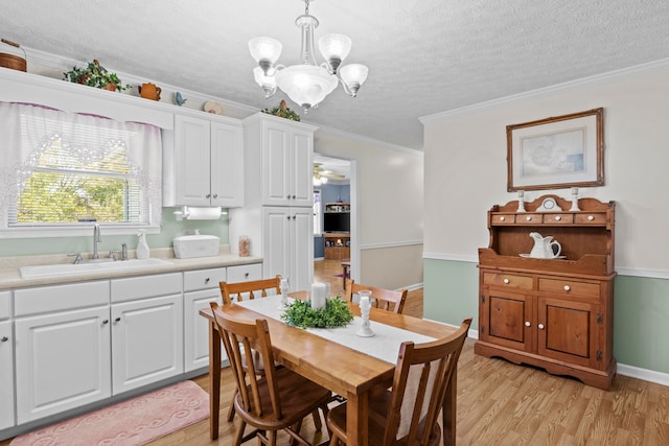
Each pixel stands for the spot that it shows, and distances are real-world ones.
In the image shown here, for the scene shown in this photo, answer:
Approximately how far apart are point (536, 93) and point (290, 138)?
2.37 metres

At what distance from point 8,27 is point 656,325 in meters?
5.01

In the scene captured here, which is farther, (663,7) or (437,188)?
(437,188)

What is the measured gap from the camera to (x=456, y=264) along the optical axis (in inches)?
155

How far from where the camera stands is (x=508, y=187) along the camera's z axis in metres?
3.50

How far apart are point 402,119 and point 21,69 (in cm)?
345

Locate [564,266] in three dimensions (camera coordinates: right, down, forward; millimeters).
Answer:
(1835, 349, 2820)

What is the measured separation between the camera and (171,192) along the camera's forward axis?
303 centimetres

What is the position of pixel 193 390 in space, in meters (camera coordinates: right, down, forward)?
(-1.04, 1.24, 2.63)

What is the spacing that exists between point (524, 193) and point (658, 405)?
1.86 m

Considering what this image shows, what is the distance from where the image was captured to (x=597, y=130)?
300 centimetres

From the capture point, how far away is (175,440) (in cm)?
206

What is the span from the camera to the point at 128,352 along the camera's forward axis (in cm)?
247

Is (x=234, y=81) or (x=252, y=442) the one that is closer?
(x=252, y=442)

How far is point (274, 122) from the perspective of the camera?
336 cm

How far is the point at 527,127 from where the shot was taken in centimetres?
339

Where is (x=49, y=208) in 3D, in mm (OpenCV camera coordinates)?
(-2121, -109, 2639)

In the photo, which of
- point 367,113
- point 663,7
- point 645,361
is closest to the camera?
point 663,7

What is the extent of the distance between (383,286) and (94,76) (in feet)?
14.6

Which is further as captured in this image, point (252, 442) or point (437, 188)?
point (437, 188)

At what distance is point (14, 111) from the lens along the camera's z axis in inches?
93.4

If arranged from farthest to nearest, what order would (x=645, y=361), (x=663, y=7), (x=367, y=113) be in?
(x=367, y=113)
(x=645, y=361)
(x=663, y=7)

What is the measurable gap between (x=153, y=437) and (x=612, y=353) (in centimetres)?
343
